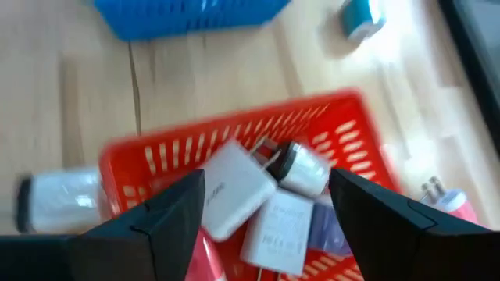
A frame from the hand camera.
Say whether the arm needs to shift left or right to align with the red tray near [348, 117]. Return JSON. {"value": "right"}
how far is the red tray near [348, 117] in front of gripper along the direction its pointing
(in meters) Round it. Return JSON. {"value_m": 0.07}
